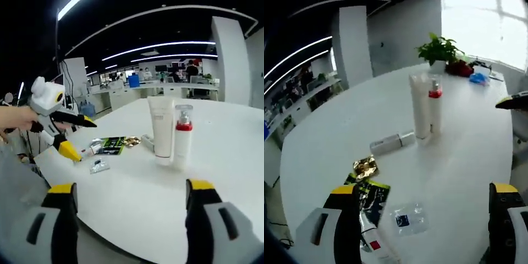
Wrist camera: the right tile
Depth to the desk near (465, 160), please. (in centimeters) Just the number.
23.5
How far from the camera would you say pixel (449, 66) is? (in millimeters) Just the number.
844
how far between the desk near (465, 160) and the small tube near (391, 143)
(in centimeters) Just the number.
18.6
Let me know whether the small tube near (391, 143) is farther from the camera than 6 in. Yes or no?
Yes
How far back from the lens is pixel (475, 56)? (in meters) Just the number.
1.414
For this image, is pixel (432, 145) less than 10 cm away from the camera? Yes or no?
No
